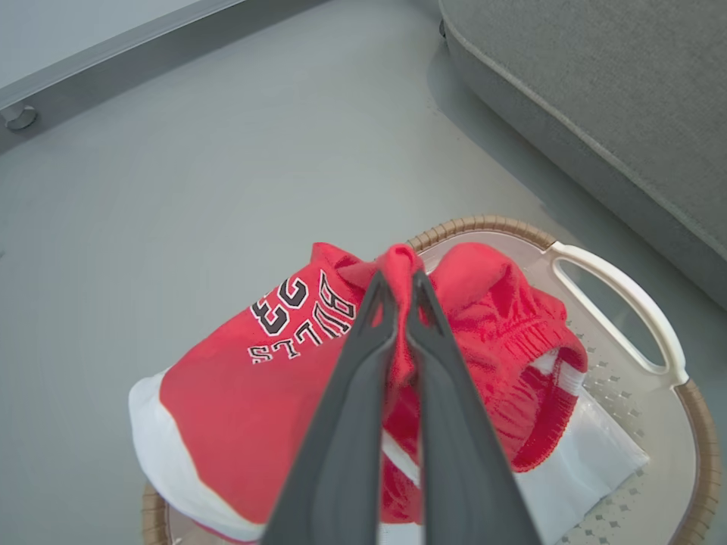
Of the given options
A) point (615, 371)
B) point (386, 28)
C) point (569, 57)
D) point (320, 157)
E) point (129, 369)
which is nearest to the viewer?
point (615, 371)

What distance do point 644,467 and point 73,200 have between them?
2.093 feet

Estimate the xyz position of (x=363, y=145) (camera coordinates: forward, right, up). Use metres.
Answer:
(0.497, 0.001, 0.170)

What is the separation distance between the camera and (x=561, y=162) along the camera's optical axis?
38.8cm

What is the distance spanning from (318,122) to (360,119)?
2.24 inches

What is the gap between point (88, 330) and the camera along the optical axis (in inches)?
15.93

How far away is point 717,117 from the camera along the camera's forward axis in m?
0.238

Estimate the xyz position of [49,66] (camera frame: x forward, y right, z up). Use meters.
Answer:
(0.440, -0.367, 0.241)

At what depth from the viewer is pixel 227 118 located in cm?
51.2

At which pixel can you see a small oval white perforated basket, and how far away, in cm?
(697, 431), 19.6 cm

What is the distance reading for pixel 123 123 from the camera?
50.8 centimetres

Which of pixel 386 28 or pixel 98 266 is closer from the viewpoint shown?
pixel 98 266

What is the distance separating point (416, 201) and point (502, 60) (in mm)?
176

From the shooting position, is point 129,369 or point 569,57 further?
point 129,369

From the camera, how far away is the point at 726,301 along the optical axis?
313 millimetres

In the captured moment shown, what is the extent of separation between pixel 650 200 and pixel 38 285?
645 millimetres

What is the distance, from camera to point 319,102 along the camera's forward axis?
525 mm

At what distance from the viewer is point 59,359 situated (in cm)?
39.2
